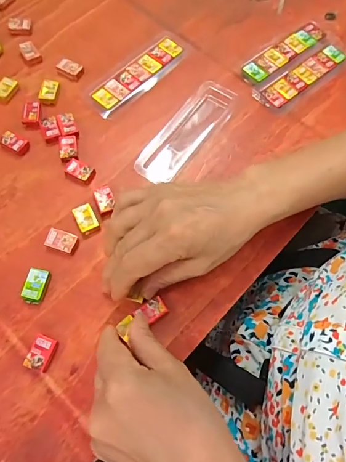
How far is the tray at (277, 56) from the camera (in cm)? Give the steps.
Edges: (244, 78), (318, 26)
Actual size ≈ 10.5 cm
Apparent size = sqrt((318 - 244)^2 + (78 - 26)^2) = 90 px
Focal length ≈ 350 px
Distance from the camera = focal length * actual size / apparent size = 350 * 10.5 / 90 = 40.8 cm
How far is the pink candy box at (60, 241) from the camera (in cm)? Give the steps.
Edges: (46, 235), (76, 246)
Actual size ≈ 2.7 cm
Apparent size = sqrt((76 - 46)^2 + (246 - 235)^2) = 32 px
Distance from the camera = focal length * actual size / apparent size = 350 * 2.7 / 32 = 29.5 cm
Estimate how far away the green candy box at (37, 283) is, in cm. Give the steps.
Edges: (41, 269), (29, 303)
Actual size ≈ 3.0 cm
Apparent size = sqrt((41 - 29)^2 + (303 - 269)^2) = 36 px
Distance from the camera = focal length * actual size / apparent size = 350 * 3.0 / 36 = 29.2 cm
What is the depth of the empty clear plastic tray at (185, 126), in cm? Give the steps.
Edges: (227, 89), (144, 178)
Actual size ≈ 12.6 cm
Apparent size = sqrt((227 - 144)^2 + (178 - 89)^2) = 122 px
Distance from the camera = focal length * actual size / apparent size = 350 * 12.6 / 122 = 36.1 cm
